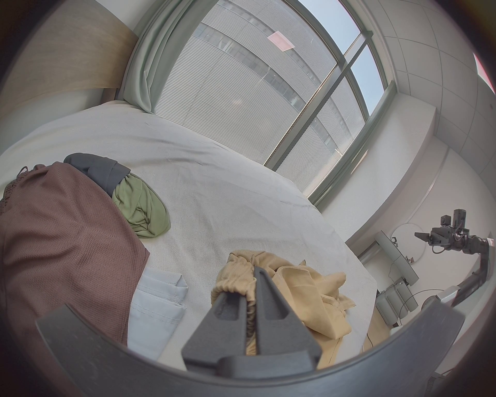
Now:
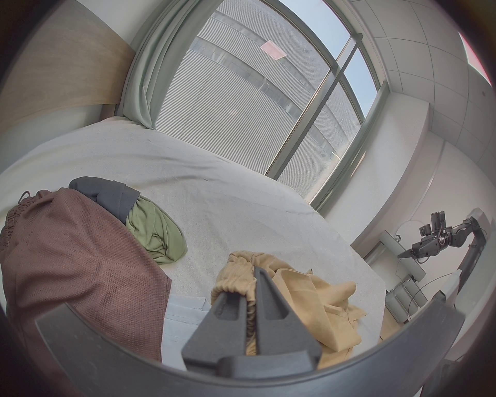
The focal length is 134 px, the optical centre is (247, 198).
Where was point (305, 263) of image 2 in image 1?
[294, 253]
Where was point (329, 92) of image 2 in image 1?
[334, 87]
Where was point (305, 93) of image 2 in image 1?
[311, 86]
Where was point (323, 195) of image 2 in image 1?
[322, 190]
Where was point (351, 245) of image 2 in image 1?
[346, 242]
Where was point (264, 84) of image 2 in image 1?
[268, 73]
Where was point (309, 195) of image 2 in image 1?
[308, 190]
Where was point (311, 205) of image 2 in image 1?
[308, 199]
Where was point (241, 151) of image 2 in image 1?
[240, 140]
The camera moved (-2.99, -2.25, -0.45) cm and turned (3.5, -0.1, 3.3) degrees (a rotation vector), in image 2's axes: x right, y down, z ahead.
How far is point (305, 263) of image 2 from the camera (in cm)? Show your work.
Match in image 1: (294, 253)
Lens distortion: too large to triangulate
Estimated depth ≈ 41.3 cm
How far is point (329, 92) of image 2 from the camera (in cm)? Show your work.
Match in image 1: (334, 87)
Lens distortion: too large to triangulate
Estimated depth ≈ 110.9 cm
